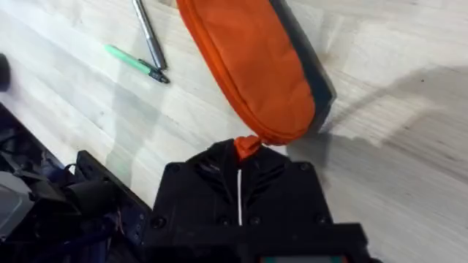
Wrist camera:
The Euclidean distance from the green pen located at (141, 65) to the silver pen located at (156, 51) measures 0.036 m.
